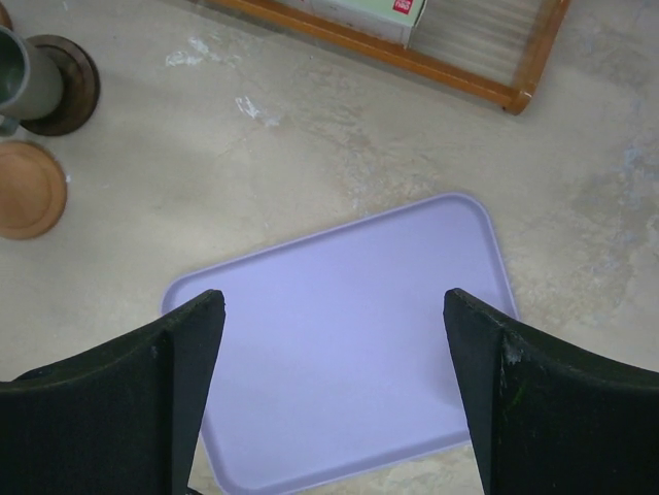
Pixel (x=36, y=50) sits 33.2 centimeters from the camera.
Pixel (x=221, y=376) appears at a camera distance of 37.8 centimeters.
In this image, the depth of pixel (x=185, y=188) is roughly 37.2 centimeters.
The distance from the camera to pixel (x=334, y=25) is 33.8 centimeters.
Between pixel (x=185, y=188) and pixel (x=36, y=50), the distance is 16.0 centimeters.
